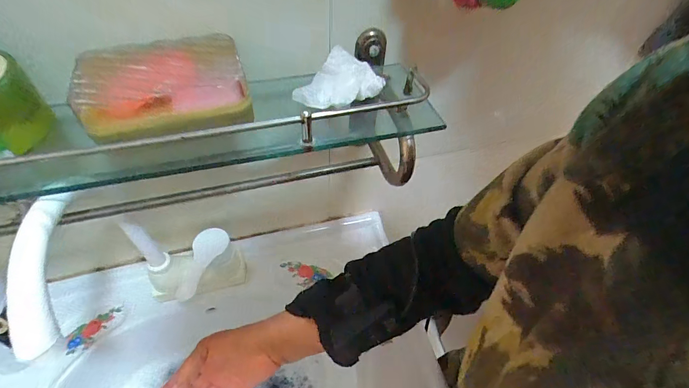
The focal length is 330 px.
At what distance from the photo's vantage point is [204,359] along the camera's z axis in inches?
13.97

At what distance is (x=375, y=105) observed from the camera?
281 millimetres

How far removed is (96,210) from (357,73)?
295 millimetres

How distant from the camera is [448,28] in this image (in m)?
0.392

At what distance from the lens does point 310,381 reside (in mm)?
530

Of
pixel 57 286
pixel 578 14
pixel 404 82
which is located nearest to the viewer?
pixel 404 82

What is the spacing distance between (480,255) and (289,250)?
0.370 metres

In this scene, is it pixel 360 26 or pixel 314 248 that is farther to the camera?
pixel 314 248

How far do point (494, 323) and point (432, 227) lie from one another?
0.169m

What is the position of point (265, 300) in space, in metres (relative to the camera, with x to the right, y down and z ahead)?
(-0.125, 0.170, 0.530)

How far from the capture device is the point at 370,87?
0.319m

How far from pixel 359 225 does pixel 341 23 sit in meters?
0.347

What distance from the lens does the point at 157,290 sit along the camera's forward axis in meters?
0.487

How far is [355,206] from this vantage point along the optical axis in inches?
23.49

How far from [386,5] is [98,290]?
574 mm

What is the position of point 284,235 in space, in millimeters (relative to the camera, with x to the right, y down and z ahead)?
(-105, 73, 580)

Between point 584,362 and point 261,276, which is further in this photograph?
point 261,276

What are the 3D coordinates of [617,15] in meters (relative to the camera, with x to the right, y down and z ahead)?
(0.399, -0.261, 0.486)

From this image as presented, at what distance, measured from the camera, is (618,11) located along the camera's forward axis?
482mm

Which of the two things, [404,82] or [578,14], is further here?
[578,14]

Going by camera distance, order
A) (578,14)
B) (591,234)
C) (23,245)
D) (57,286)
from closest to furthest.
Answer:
(591,234)
(23,245)
(578,14)
(57,286)

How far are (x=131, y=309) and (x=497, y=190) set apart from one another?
21.03 inches

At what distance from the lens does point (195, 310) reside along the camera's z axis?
1.682 ft
